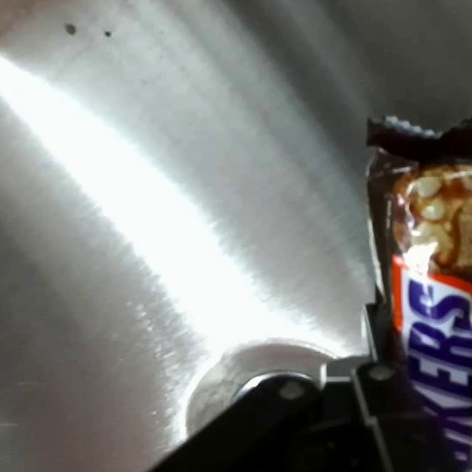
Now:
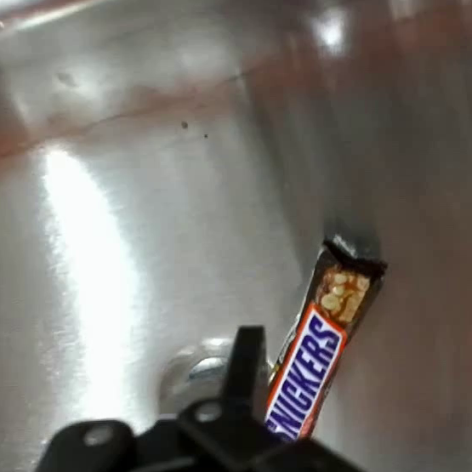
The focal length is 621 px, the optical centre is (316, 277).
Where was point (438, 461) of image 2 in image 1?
out of view
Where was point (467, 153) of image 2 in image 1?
out of view
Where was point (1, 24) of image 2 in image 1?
out of view
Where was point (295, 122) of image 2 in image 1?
out of view
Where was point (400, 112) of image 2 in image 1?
out of view
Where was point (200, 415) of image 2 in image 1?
on the gripper
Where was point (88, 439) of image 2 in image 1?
on the gripper
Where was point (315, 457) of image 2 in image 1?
on the gripper
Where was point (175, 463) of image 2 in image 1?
on the gripper
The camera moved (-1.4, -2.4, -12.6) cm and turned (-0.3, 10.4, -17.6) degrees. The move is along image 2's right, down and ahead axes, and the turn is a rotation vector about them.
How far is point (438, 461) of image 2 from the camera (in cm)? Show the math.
Same point in image 1: out of view, so can't triangulate
Depth: about 33.4 cm
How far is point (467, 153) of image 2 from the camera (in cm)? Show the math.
Same point in image 1: out of view, so can't triangulate
Depth: about 27.6 cm
